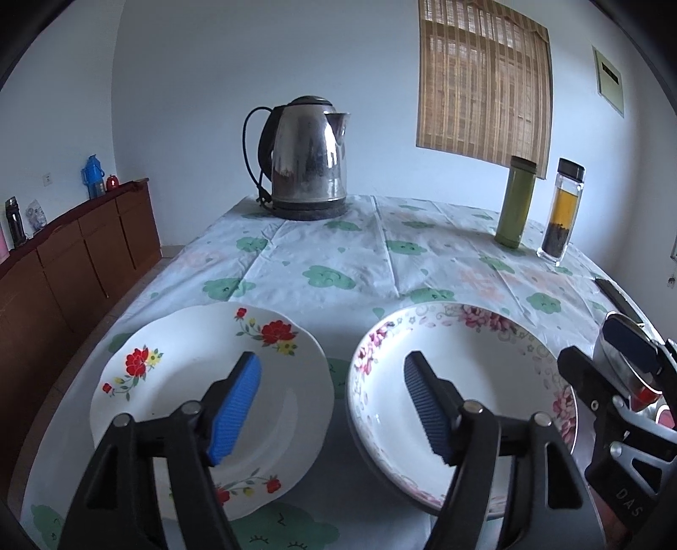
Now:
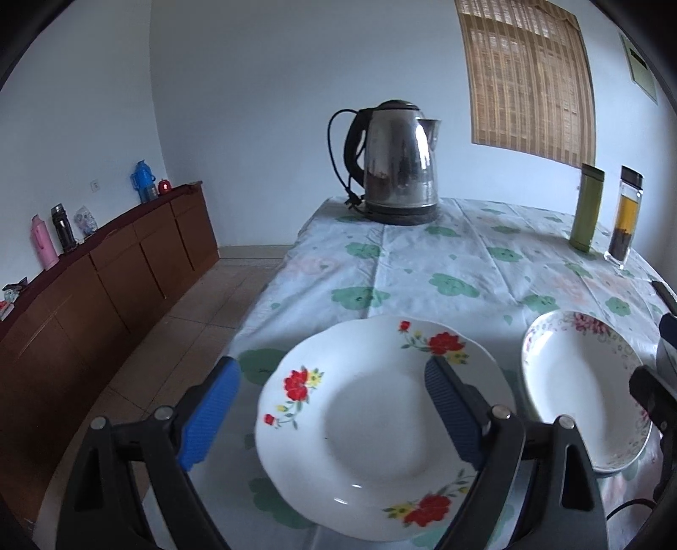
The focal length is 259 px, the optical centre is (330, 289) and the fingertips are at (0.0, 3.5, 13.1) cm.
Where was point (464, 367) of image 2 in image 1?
[290, 358]
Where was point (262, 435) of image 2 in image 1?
[97, 400]
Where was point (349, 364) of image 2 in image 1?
[187, 348]
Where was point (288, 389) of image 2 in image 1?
[128, 365]
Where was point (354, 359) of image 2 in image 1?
[193, 343]
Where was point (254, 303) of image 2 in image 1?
[140, 293]
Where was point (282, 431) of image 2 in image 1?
[115, 399]
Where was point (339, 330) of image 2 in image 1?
[180, 314]
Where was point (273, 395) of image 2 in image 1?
[114, 368]
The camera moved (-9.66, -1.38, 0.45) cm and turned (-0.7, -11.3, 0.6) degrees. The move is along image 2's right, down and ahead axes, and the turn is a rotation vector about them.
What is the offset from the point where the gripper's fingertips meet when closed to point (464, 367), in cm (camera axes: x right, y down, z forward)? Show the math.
Match in image 1: (290, 358)
Lens distortion: too large to triangulate
Depth ≈ 17.7 cm
Right of the camera ≈ 10.5 cm
Down from the camera ≈ 6.1 cm
From the fingertips = (right, down, depth) - fingertips = (10.5, 6.1, 17.7) - (0.0, 3.5, 13.1) = (10.5, 2.6, 4.6) cm
Between the fingers? no
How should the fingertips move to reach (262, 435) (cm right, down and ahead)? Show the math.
Match in image 1: (97, 400)
Lens distortion: too large to triangulate
Depth ≈ 14.1 cm
Right of the camera ≈ -4.3 cm
Down from the camera ≈ 9.3 cm
From the fingertips = (right, down, depth) - fingertips = (-4.3, 9.3, 14.1) - (0.0, 3.5, 13.1) = (-4.3, 5.8, 1.0) cm
Between the fingers? no
